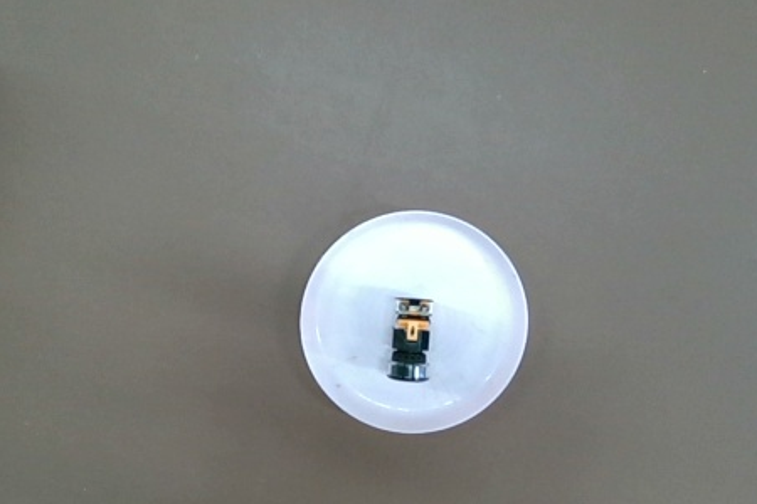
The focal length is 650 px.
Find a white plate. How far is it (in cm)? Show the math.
Position in the image: (424, 256)
Endpoints: (300, 322), (527, 322)
Span in the image = 527 − 300 = 227 px
Real span ≈ 18.5 cm
Distance from the camera = focal length × real span / span in the image = 650 × 18.5 / 227 = 53.0 cm
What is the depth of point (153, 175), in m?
0.531
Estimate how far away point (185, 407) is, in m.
0.567
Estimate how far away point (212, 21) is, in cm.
50.7
